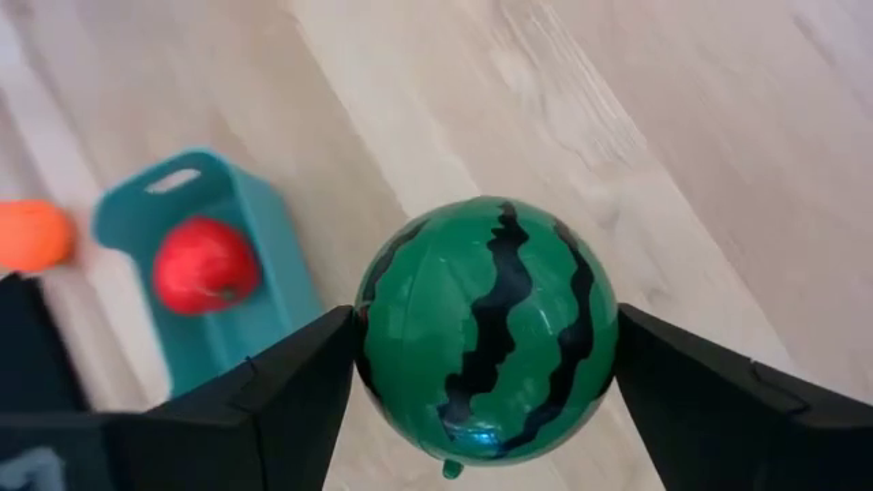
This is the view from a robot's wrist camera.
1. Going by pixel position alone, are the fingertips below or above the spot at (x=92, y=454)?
The fingertips appear above the spot at (x=92, y=454) in the picture.
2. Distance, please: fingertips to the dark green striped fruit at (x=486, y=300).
I estimate 3 cm.
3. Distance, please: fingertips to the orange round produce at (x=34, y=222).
I estimate 35 cm.
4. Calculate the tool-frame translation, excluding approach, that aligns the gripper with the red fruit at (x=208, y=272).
The gripper should go 14 cm left and 5 cm down.
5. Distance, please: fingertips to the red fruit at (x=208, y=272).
I estimate 20 cm.
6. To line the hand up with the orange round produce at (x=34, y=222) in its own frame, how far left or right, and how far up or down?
Go 29 cm left and 4 cm down.
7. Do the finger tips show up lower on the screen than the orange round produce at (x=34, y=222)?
Yes.
